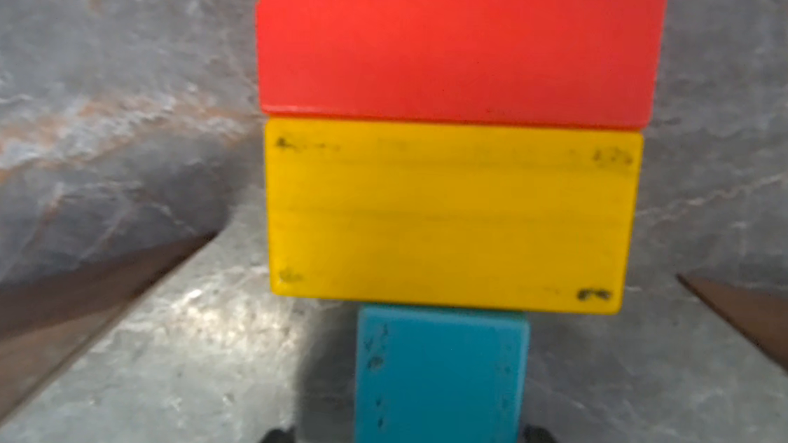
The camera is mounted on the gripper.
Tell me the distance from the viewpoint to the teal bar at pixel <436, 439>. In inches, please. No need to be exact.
3
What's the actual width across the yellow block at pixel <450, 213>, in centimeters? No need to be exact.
3
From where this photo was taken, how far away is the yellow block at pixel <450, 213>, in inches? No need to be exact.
3
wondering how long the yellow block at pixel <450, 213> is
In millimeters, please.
58
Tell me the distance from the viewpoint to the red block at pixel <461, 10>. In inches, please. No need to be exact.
3
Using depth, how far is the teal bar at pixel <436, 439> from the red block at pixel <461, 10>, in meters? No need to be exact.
0.07
